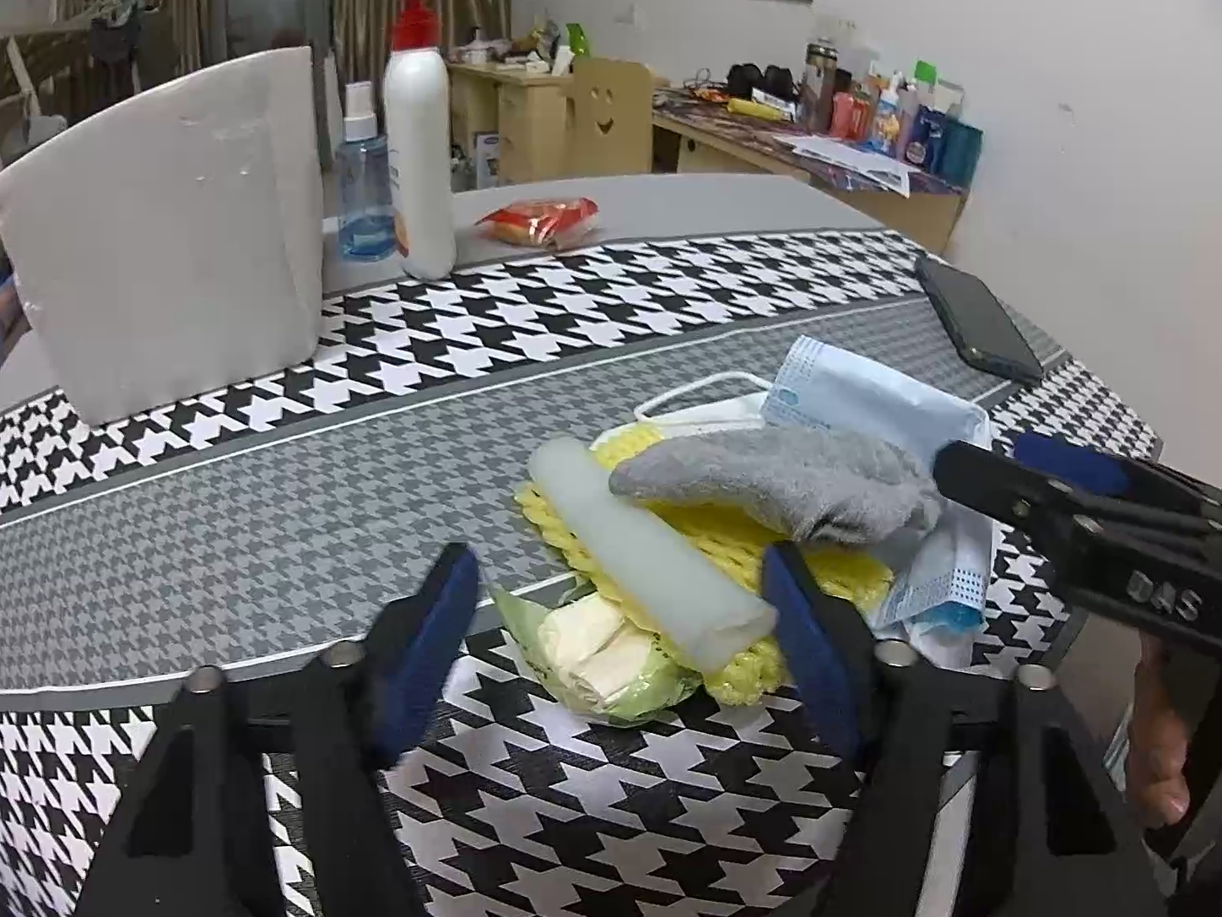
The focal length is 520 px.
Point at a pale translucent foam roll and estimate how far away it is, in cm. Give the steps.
Position in the image: (648, 544)
Edges: (615, 587), (668, 525)
Size in the image = sqrt((668 - 615)^2 + (587 - 525)^2) = 82 px
Real size ≈ 2.1 cm
Distance = focal length * real size / size in the image = 520 * 2.1 / 82 = 13.3 cm
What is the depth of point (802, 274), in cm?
35.5
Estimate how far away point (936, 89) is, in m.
0.836
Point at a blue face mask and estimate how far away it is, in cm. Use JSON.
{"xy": [867, 400], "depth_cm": 18.5}
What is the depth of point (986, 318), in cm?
32.0
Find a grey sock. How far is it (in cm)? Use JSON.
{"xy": [792, 480], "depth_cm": 12.9}
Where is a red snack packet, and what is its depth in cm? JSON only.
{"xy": [543, 220], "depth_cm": 33.7}
